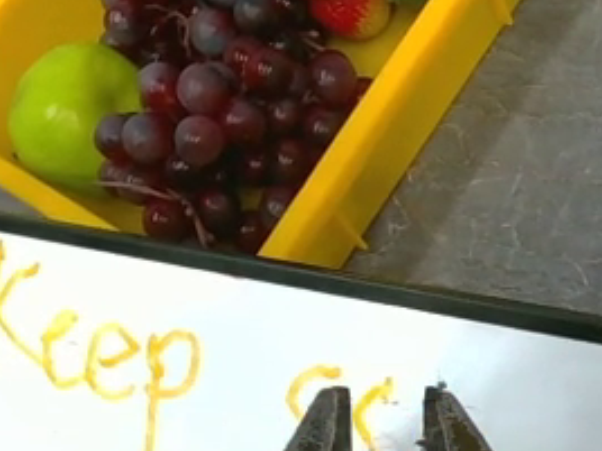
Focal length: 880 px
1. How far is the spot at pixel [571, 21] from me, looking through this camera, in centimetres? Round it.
Approximately 40 cm
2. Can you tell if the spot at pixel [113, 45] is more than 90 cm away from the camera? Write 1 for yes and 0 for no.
0
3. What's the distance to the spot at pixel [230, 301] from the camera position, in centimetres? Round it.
Approximately 24 cm
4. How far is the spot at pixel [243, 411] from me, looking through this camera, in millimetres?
Approximately 242 mm
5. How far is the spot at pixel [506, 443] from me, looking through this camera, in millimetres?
Approximately 206 mm
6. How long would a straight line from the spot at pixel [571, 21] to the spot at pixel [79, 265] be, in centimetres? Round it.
Approximately 26 cm
